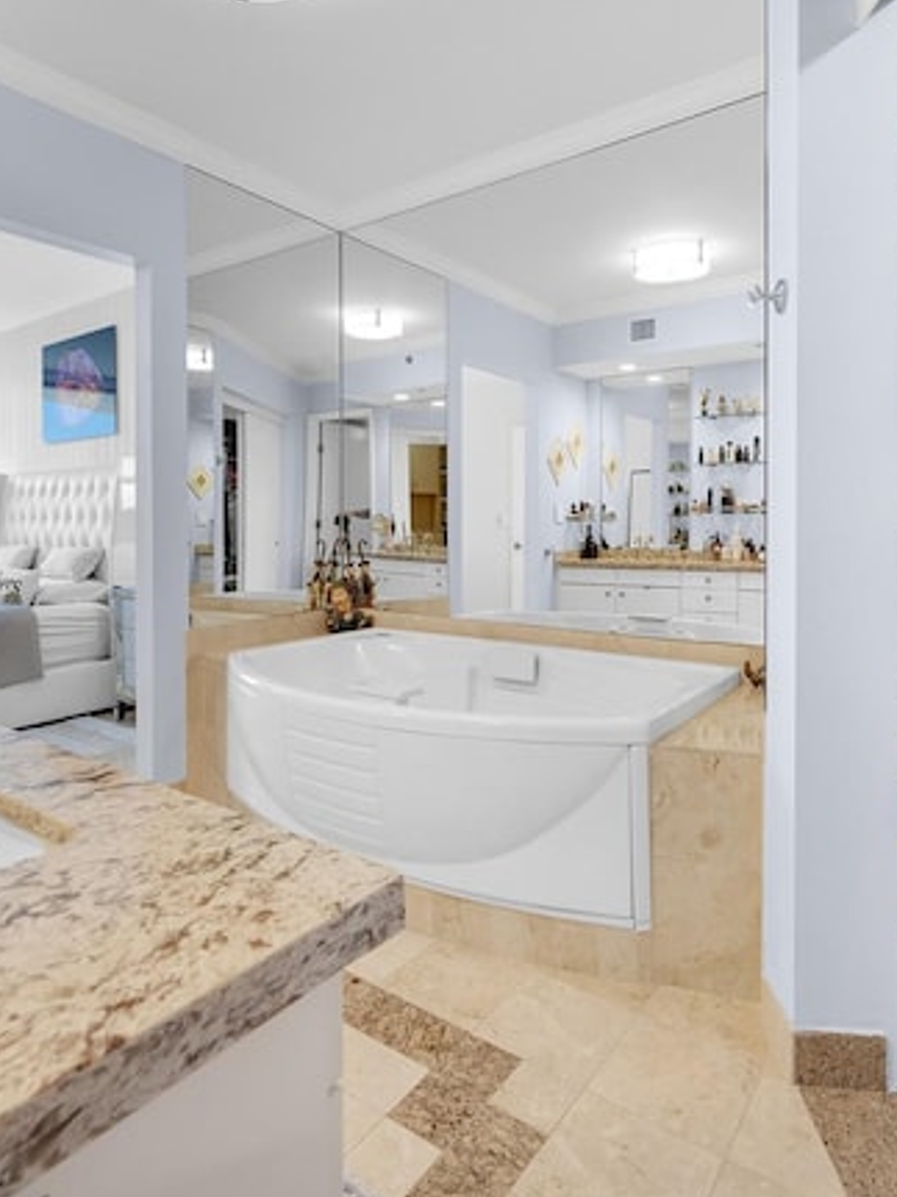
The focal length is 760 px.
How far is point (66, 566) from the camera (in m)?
4.62
